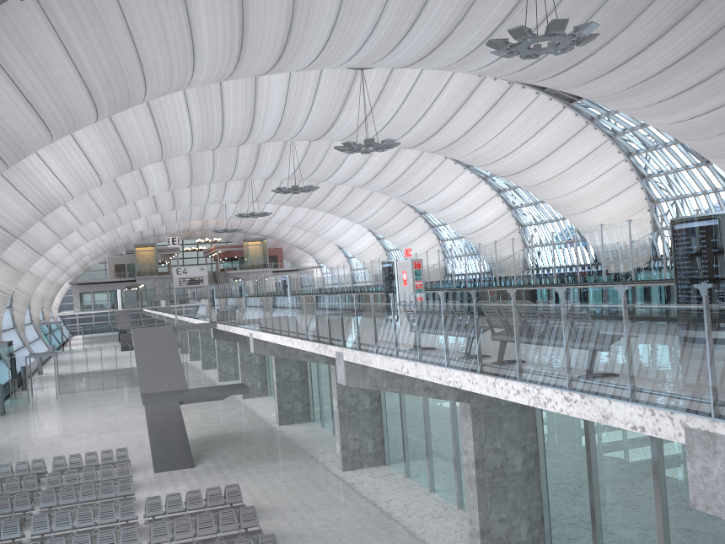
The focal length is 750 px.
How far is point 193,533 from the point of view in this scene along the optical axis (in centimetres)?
1848

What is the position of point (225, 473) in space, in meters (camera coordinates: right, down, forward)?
(-4.76, 7.00, 25.87)

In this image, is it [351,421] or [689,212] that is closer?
[689,212]

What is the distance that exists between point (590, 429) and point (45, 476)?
64.8ft

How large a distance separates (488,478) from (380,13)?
70.0ft

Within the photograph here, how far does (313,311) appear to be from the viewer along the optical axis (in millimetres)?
17001

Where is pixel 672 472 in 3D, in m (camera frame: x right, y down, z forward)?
(5.19, 3.36, 12.55)

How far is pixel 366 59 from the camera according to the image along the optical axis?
35.8 m

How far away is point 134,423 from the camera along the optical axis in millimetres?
37628

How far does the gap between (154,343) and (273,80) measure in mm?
20491

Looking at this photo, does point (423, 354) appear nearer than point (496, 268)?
Yes

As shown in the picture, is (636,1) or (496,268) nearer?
(496,268)

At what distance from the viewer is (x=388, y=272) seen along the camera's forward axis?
22.0 meters

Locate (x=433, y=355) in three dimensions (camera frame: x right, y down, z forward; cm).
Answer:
(103, 121, 1081)

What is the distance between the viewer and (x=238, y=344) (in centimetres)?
4432

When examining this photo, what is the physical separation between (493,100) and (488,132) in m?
3.41

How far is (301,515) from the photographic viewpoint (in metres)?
20.5

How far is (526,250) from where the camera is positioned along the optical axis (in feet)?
65.5

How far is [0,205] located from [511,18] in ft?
97.5

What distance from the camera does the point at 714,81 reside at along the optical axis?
37244 millimetres

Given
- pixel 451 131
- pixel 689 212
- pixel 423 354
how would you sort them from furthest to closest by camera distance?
1. pixel 451 131
2. pixel 689 212
3. pixel 423 354

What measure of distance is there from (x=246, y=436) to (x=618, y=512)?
68.6 ft

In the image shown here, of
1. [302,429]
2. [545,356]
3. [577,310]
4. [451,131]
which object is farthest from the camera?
[451,131]
